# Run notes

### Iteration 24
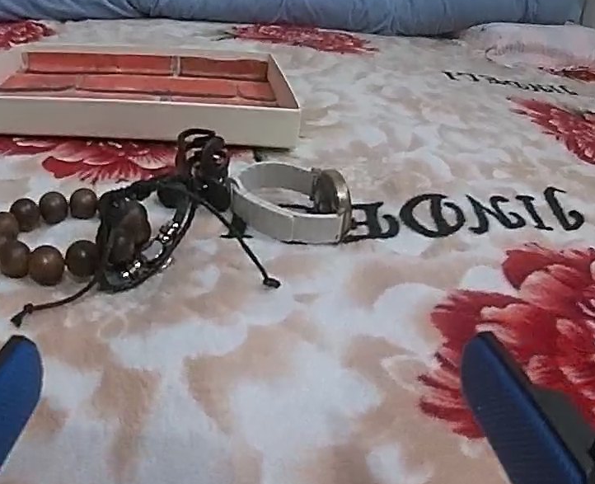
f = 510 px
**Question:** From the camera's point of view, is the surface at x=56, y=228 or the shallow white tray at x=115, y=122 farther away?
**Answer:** The shallow white tray at x=115, y=122.

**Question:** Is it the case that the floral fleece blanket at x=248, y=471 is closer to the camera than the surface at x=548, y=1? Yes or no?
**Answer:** Yes.

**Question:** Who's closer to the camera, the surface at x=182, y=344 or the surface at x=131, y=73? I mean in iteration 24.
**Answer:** The surface at x=182, y=344.

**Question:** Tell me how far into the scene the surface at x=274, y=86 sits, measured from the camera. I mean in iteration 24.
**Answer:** 0.55 metres.


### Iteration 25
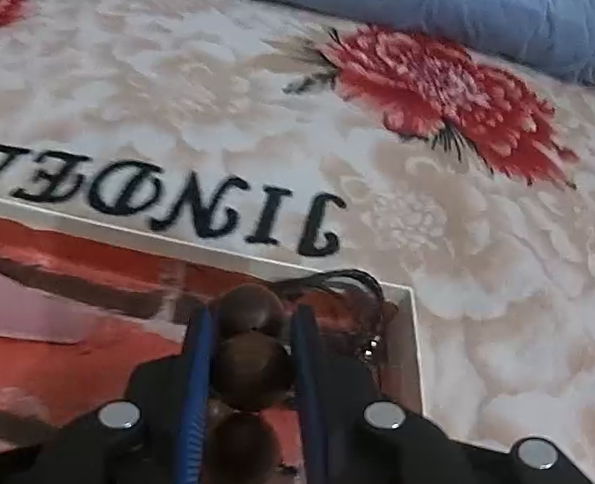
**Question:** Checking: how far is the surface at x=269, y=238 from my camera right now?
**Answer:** 0.30 metres.

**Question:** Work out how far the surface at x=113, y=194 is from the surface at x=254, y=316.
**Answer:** 0.20 metres.

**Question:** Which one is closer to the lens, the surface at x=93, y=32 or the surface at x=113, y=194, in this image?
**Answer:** The surface at x=113, y=194.

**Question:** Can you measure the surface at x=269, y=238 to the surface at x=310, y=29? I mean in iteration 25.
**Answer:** 0.32 metres.


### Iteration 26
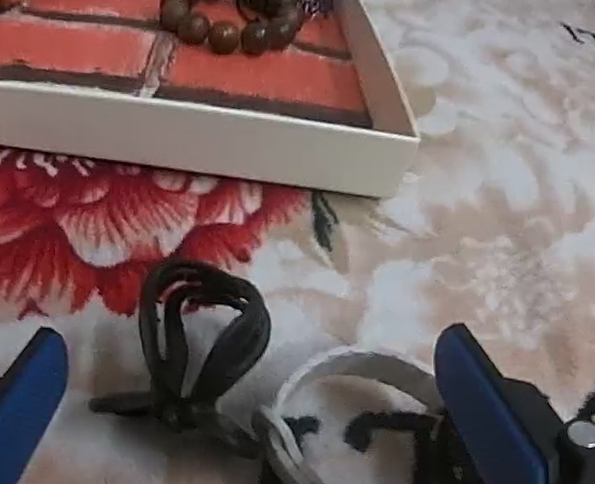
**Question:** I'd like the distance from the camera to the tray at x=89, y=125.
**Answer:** 0.19 metres.

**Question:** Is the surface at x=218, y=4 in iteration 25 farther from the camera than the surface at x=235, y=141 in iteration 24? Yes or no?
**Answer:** Yes.


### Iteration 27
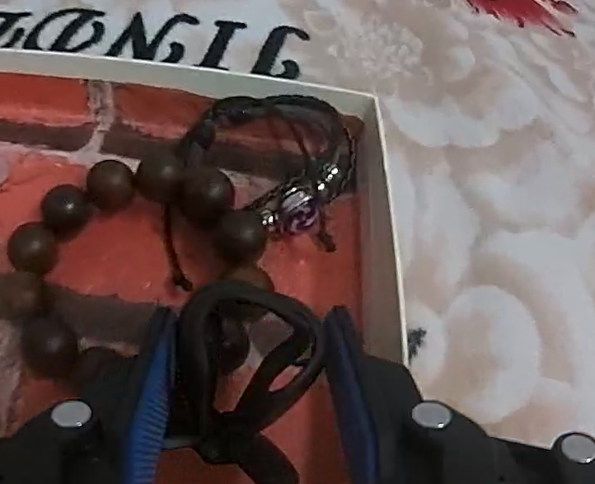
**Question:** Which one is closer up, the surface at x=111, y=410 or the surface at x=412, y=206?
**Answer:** The surface at x=111, y=410.

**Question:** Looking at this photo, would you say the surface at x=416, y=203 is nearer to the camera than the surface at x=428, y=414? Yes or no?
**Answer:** No.

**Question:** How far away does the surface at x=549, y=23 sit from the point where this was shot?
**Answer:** 0.34 metres.

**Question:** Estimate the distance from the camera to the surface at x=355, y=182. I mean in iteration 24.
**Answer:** 0.39 metres.


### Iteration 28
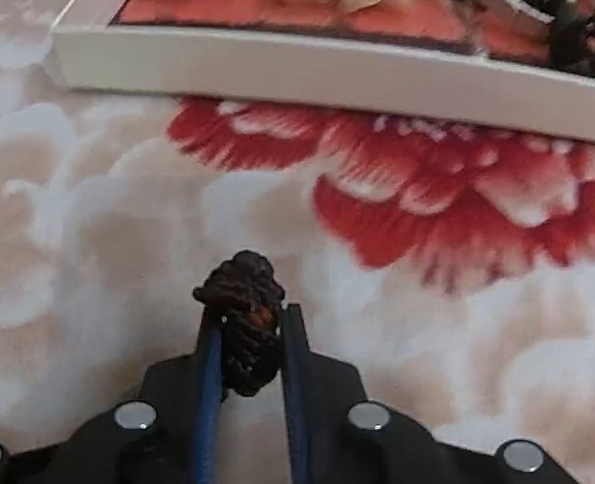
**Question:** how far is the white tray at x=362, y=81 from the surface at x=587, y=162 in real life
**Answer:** 0.12 metres.

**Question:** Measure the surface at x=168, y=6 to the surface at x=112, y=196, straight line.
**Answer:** 0.14 metres.


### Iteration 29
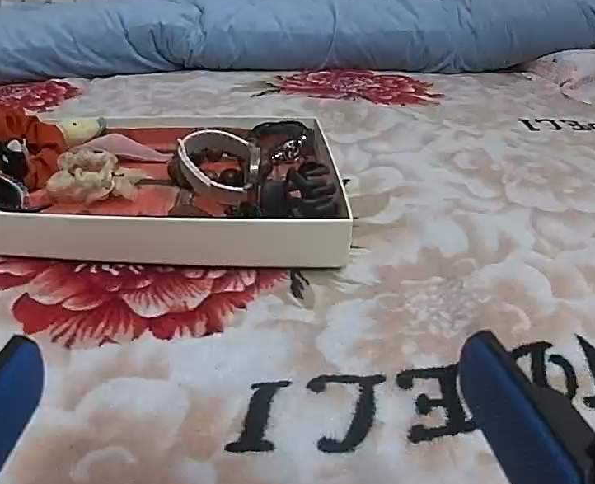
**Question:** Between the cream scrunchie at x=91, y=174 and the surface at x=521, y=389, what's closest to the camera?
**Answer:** The surface at x=521, y=389.

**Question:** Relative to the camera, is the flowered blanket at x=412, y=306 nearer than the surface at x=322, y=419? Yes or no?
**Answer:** No.

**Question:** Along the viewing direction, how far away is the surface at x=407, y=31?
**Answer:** 0.87 metres.

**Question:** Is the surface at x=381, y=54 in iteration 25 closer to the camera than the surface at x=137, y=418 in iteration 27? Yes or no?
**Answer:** No.

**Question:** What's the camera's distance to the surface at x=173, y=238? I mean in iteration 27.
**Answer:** 0.19 metres.

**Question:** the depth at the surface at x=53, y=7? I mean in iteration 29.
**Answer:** 0.89 metres.

